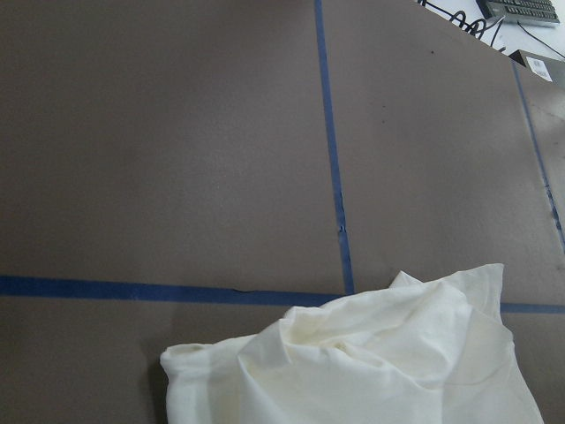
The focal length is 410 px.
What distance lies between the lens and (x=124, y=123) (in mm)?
281

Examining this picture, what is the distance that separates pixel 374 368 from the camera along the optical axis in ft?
1.020

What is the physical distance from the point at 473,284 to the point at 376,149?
0.168 meters

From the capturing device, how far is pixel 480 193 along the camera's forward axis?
48.8 centimetres

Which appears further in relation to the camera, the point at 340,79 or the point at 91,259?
the point at 340,79

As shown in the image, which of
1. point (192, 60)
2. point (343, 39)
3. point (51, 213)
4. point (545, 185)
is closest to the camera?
point (51, 213)

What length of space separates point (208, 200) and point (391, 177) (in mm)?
201

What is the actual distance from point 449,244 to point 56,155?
362 mm

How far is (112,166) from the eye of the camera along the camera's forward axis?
26.7 cm

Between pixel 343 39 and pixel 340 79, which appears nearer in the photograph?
pixel 340 79

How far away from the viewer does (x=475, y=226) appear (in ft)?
1.507

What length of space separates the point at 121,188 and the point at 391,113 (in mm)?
303

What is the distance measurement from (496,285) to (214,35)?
375 mm

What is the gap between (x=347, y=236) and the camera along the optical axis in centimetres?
35.4

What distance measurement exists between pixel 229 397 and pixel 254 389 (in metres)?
0.016

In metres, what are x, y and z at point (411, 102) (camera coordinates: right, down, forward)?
(0.149, -0.130, 0.476)

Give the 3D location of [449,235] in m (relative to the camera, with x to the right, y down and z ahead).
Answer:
(0.174, 0.022, 0.429)

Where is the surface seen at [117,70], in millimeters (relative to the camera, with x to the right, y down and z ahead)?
(-117, -102, 292)

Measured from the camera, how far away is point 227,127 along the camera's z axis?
1.068ft

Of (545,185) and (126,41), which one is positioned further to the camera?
(545,185)

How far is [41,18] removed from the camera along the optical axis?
275mm

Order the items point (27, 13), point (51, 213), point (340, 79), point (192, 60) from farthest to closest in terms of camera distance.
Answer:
point (340, 79) → point (192, 60) → point (27, 13) → point (51, 213)

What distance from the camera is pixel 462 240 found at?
437mm
